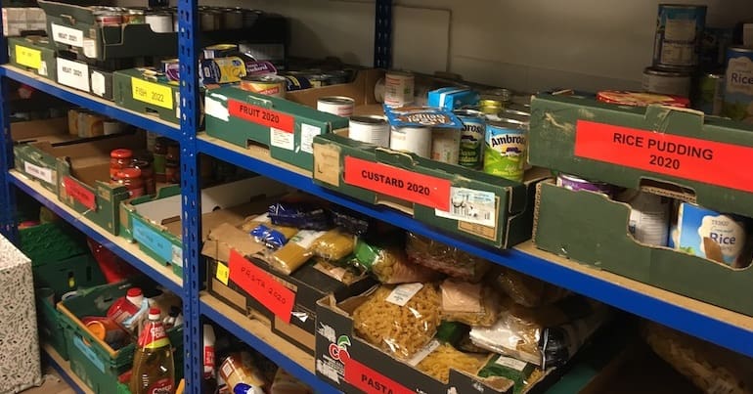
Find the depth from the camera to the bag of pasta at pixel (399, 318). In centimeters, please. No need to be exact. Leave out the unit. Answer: 201
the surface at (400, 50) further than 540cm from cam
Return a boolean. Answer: False
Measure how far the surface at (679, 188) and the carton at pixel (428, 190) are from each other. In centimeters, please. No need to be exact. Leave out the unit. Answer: 41
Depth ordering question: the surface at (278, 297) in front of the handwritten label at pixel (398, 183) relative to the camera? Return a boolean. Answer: False
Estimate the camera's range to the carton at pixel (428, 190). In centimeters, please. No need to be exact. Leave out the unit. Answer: 178
